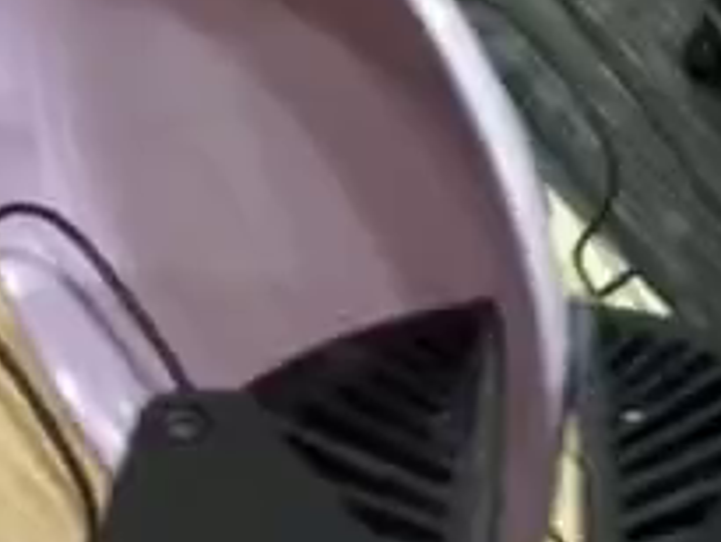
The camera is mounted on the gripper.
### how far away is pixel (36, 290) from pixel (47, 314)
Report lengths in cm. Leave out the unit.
0.6

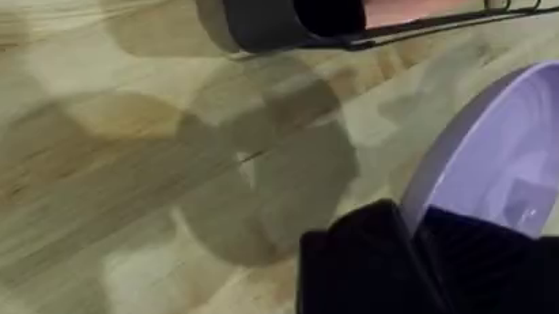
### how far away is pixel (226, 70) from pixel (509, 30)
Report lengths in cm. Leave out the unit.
43.6

